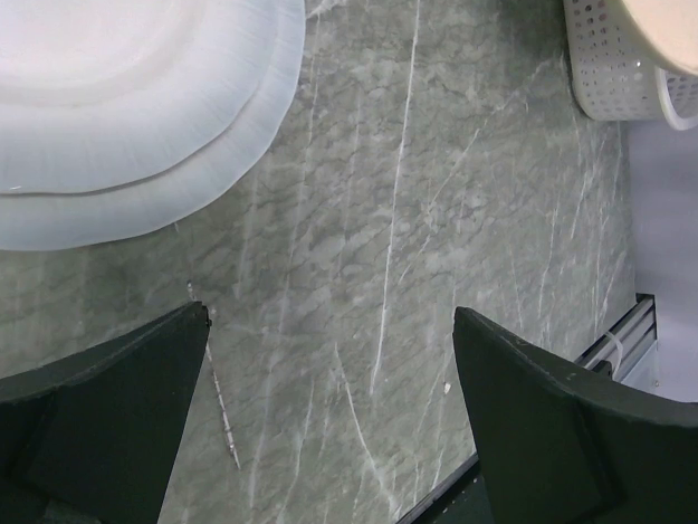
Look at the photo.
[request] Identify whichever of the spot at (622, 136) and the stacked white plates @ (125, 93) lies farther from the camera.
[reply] The spot at (622, 136).
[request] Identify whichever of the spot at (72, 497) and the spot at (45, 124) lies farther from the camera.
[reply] The spot at (45, 124).
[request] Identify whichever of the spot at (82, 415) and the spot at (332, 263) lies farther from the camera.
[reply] The spot at (332, 263).
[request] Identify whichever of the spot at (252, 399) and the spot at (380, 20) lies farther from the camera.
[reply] The spot at (380, 20).
